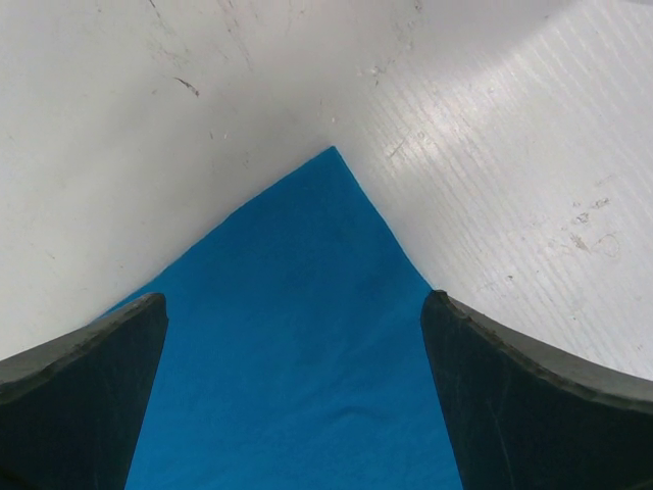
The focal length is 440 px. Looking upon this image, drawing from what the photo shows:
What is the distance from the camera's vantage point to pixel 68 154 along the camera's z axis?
0.680 ft

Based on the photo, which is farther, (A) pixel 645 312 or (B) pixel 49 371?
(A) pixel 645 312

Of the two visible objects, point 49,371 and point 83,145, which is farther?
point 83,145

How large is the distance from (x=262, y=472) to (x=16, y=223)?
19.1 centimetres

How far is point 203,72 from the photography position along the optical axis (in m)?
0.197

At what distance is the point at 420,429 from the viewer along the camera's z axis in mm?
234

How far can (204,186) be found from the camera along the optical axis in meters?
0.209

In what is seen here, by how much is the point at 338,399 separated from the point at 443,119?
0.148m

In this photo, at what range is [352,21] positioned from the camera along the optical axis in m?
0.189

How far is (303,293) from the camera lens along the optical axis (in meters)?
0.219

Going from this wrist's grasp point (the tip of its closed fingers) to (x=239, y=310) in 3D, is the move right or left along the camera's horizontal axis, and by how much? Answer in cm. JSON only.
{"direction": "left", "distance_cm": 3.2}

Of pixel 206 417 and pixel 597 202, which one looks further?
pixel 206 417

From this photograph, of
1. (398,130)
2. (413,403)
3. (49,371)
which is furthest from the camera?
(413,403)

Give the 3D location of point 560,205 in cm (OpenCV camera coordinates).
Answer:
(10.4, -1.8, 20.4)

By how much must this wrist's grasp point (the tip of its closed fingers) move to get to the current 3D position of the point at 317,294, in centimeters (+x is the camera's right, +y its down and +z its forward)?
(0.8, 0.7, 7.0)

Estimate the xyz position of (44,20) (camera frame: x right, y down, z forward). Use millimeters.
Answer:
(-131, -104, 193)

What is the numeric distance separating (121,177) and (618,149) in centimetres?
22.7

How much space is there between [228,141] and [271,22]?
5.5cm

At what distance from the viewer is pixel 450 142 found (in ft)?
0.655

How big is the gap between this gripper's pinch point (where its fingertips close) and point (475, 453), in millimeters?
72

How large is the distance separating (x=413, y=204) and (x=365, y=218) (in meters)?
0.023

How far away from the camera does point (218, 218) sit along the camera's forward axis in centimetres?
21.2

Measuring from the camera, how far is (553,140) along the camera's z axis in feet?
0.648

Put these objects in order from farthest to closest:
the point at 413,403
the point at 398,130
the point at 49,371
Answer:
the point at 413,403, the point at 398,130, the point at 49,371

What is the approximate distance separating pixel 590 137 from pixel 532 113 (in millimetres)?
27

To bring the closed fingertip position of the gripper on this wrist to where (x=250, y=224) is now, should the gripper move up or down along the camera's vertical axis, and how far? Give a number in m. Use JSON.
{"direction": "up", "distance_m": 0.028}

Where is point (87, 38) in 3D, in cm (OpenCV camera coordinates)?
(-11.1, -9.6, 19.4)
